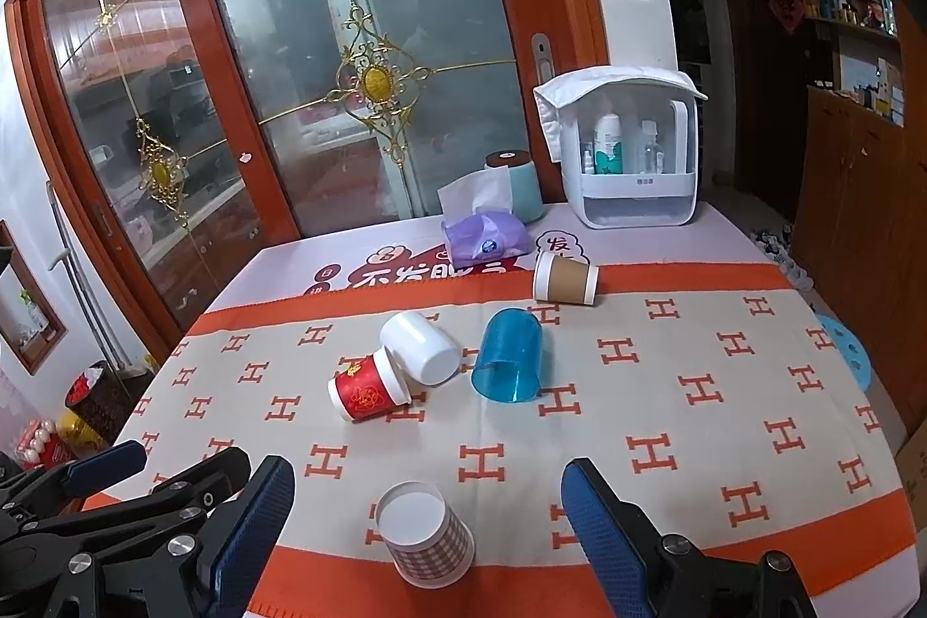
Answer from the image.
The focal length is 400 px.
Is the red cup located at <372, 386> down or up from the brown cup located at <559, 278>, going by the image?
Down
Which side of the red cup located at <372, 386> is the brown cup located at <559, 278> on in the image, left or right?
Right
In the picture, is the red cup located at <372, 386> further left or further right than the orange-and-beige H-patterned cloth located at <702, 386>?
Left
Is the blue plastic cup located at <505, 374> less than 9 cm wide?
Yes
